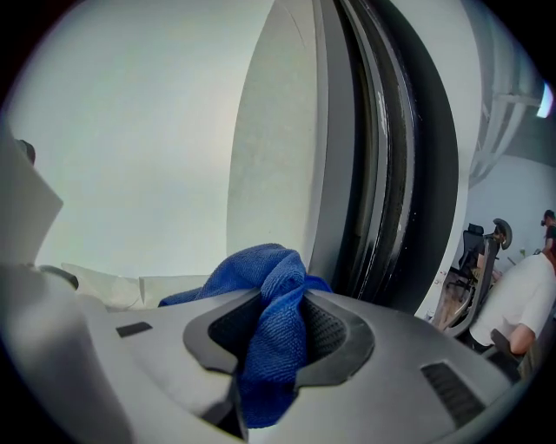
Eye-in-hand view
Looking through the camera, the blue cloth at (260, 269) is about 92 mm away.
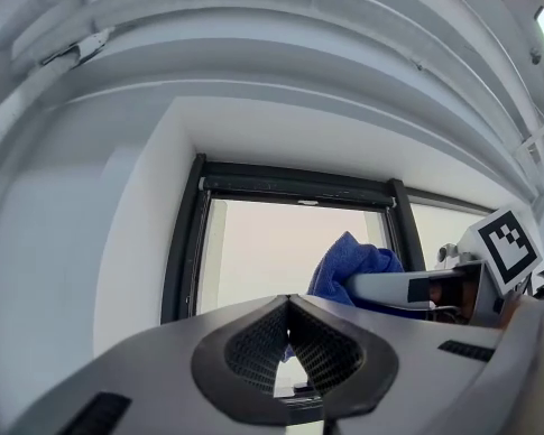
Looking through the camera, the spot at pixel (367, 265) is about 146 mm away.
